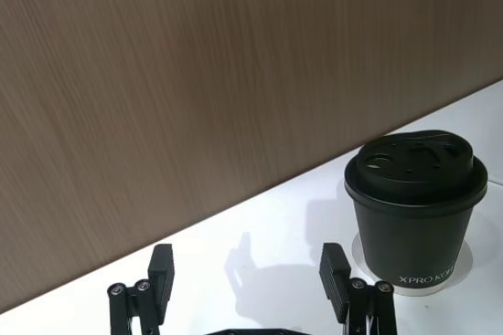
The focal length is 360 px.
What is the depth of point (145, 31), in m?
0.312
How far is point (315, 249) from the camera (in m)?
0.334
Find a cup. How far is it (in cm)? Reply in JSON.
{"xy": [416, 206], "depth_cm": 21.1}
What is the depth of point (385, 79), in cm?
46.6
